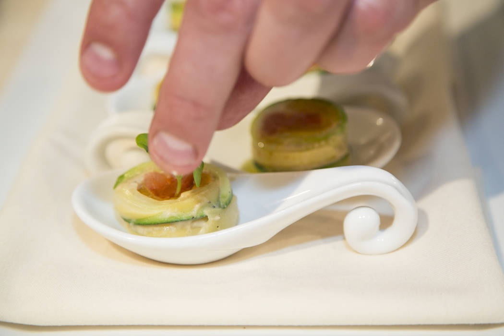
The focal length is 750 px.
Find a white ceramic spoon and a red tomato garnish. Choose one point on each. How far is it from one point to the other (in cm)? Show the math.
White ceramic spoon: pixel (266, 213), depth ≈ 27.2 cm
Red tomato garnish: pixel (163, 185), depth ≈ 27.4 cm
Difference across the image ≈ 3.9 cm
Depth difference = 27.4 - 27.2 = 0.2 cm
Distance = √(difference across the image² + depth difference²) = √(3.9² + 0.2²) = 3.9 cm
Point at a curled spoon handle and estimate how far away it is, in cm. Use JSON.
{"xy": [328, 195], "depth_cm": 25.8}
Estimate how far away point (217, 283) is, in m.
0.26
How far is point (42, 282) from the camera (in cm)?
25.9
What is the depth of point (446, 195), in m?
0.29
